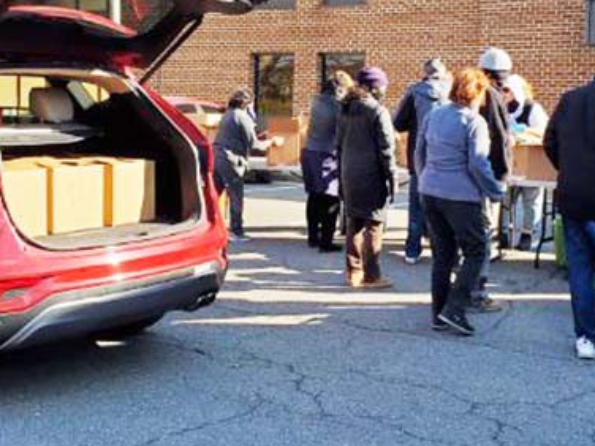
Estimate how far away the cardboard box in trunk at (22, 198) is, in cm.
484.0
